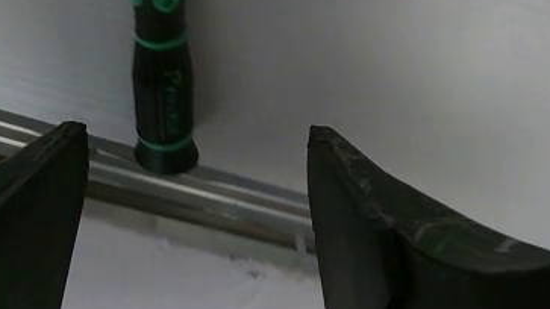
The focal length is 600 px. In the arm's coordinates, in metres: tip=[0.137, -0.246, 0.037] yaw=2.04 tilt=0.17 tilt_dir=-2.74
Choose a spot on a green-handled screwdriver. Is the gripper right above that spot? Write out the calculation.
Green-handled screwdriver: at (159, 3)
Going straight down, the gripper lands at: (195, 90)
Gap right in the image ≈ -0.007 m
Gap up in the image ≈ 0.030 m
Image right, in the arm's axes = (cos(yaw), sin(yaw)) = (cos(2.04), sin(2.04)) = (-0.452, 0.892)
Image up, in the arm's axes = (-sin(yaw), cos(yaw)) = (-0.892, -0.452)
Move = gap right * image right + gap up * image up = -0.007 * (-0.452, 0.892) + 0.030 * (-0.892, -0.452) = (-0.024, -0.020) m
Goal = tip + move = (0.137, -0.246) + (-0.024, -0.020) = (0.113, -0.266) m
Length of the move = sqrt((-0.024)^2 + (-0.020)^2) = 0.031 m
Lined up (within 0.02 m)? 0.031 >= 0.02, so no
